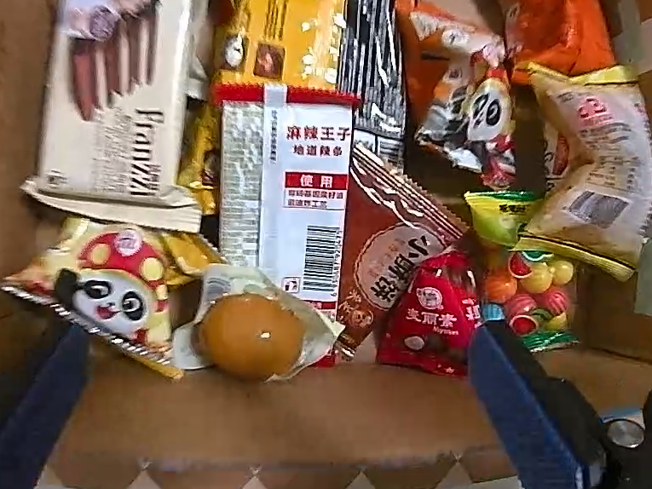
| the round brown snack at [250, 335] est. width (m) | 0.045 |
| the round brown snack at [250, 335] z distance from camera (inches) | 8.5 |
